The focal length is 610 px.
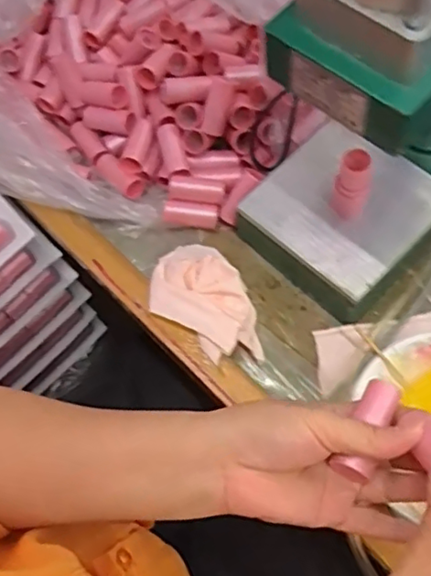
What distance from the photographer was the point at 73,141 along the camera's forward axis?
0.57 metres

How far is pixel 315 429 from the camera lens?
0.32 m

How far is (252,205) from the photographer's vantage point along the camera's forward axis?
1.549 ft

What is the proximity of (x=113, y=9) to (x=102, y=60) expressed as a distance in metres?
0.06

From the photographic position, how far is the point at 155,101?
0.54 m

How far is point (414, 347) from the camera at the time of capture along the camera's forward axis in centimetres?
44.5

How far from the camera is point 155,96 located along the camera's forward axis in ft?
1.77

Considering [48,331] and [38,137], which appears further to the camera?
[48,331]

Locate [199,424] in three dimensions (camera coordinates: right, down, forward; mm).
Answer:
(-9, 77, 339)

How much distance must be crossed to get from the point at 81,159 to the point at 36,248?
0.10 m

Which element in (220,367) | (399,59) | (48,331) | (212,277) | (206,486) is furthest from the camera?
(48,331)

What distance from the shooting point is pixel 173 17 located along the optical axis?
585 mm

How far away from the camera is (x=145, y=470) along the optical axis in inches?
13.17

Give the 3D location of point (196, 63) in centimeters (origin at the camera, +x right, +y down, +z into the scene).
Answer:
(-1.7, -19.6, 54.0)

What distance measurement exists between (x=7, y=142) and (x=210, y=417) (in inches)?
12.74

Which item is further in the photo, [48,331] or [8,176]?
[48,331]

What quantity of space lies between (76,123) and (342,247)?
0.920 feet

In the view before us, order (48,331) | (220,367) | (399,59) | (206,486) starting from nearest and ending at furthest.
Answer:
(399,59) → (206,486) → (220,367) → (48,331)

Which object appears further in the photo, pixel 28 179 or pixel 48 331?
pixel 48 331

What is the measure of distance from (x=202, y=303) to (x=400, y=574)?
24.7 cm

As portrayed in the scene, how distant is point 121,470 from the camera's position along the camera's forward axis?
0.34 meters

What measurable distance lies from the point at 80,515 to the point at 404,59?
0.29m

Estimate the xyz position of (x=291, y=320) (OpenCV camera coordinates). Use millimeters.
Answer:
(61, 27, 488)
